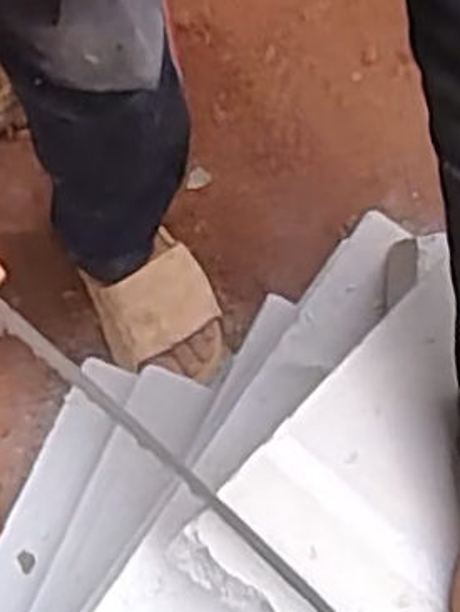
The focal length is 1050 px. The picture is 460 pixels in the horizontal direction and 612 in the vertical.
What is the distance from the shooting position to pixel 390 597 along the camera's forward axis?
1.500 ft

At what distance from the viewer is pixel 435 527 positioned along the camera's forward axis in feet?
1.546

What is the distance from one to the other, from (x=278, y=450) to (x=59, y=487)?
469mm

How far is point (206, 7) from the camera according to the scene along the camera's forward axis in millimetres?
1232

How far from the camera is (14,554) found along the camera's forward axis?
899mm

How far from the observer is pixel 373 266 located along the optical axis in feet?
2.157

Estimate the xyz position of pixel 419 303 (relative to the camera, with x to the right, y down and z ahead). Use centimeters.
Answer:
(8.9, -0.1, 49.7)

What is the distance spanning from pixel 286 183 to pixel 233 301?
0.475 ft

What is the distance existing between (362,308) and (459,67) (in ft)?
1.059

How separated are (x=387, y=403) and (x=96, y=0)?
1.238 feet

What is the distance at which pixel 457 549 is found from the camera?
1.533ft

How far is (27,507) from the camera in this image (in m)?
0.914

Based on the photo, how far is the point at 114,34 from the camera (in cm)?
73.8

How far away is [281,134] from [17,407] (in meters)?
0.423

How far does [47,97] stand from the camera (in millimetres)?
835

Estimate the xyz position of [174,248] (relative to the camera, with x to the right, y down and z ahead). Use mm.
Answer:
(-61, -62, 1171)

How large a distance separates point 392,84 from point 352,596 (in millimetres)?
799

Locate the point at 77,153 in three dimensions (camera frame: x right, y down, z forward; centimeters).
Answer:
(-12.9, -12.8, 90.5)
